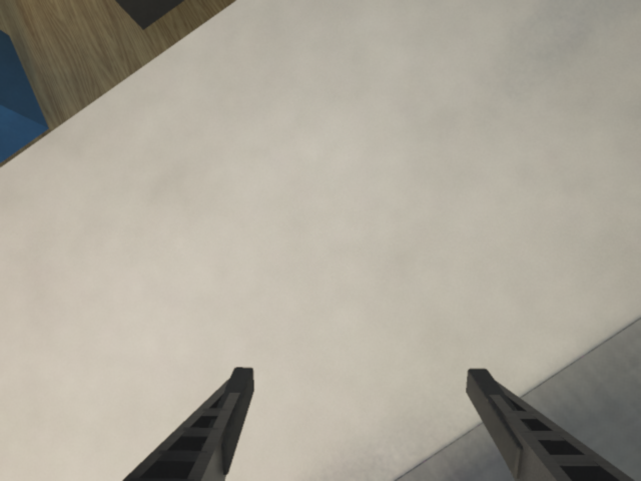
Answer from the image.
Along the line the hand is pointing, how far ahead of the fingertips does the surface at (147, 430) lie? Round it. 6 cm.
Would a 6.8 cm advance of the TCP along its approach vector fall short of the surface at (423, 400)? No.
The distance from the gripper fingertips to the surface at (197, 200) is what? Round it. 14 cm.
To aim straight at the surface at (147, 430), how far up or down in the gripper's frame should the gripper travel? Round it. Down: 7 cm.
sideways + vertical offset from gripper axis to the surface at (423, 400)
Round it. Right: 3 cm and down: 4 cm.
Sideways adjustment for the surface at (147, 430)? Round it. Left: 11 cm.
